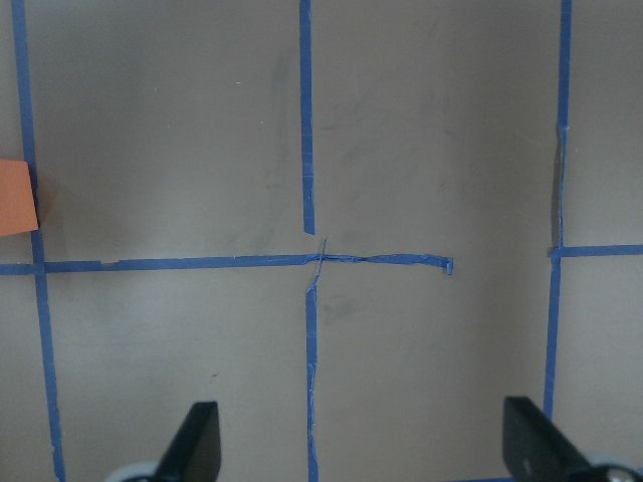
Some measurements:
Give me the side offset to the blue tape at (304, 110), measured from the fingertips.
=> In the left-right direction, the blue tape at (304, 110) is displaced from the claw by 31 mm to the left.
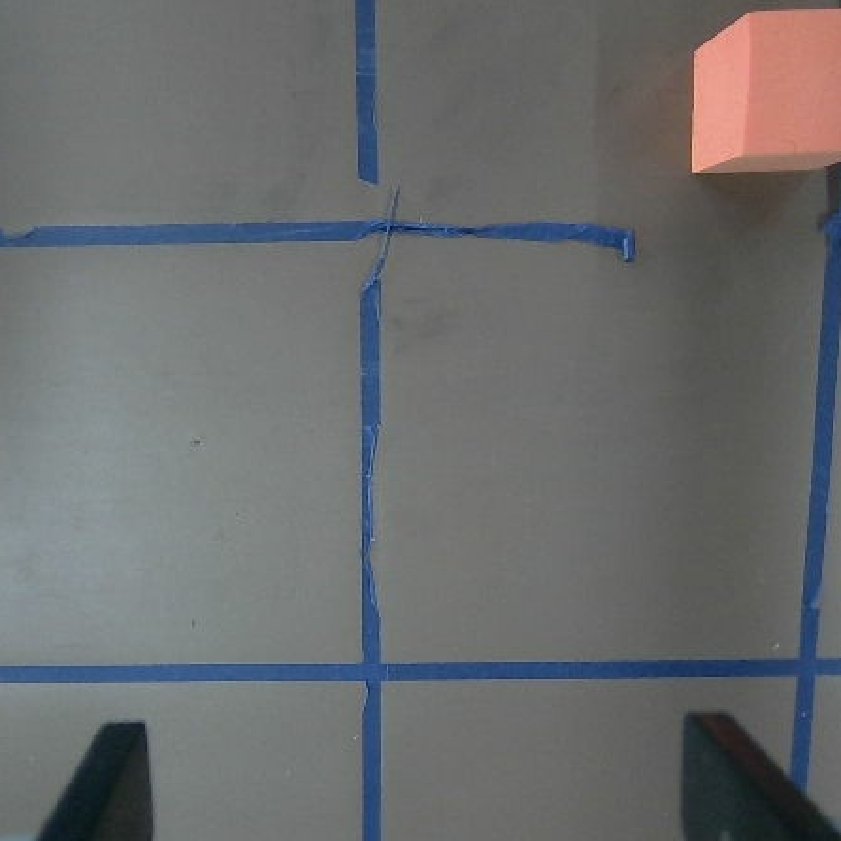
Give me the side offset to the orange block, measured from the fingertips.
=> In the left-right direction, the orange block is displaced from the claw by 179 mm to the right.
